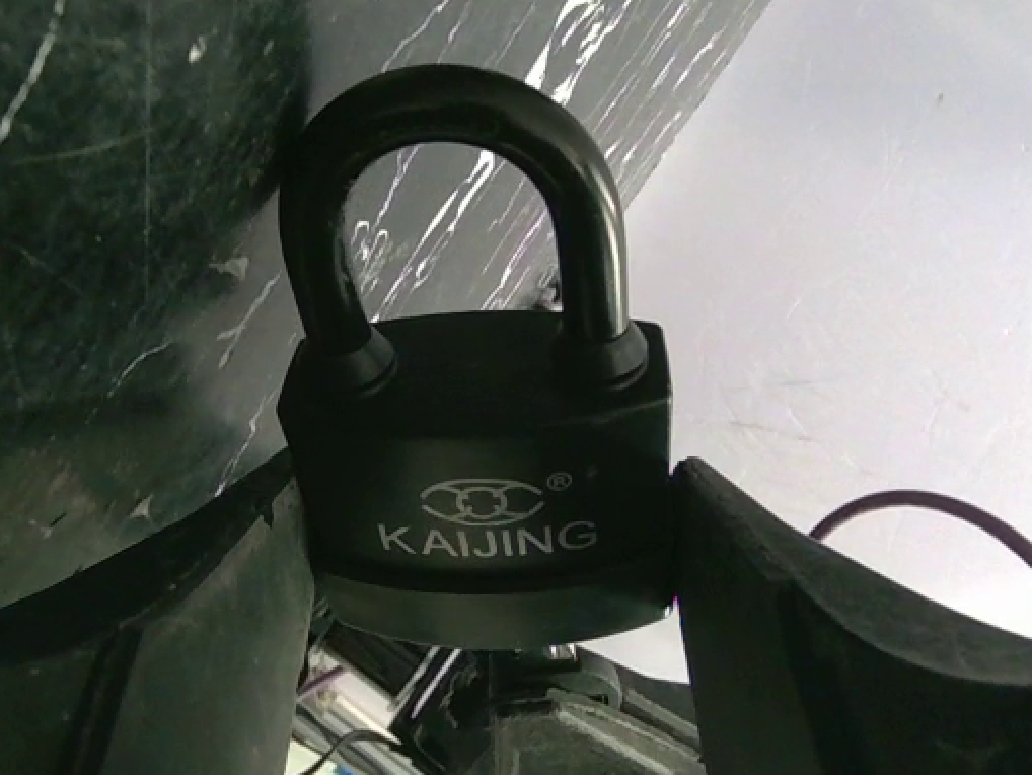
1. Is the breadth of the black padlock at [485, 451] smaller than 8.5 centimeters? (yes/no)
yes
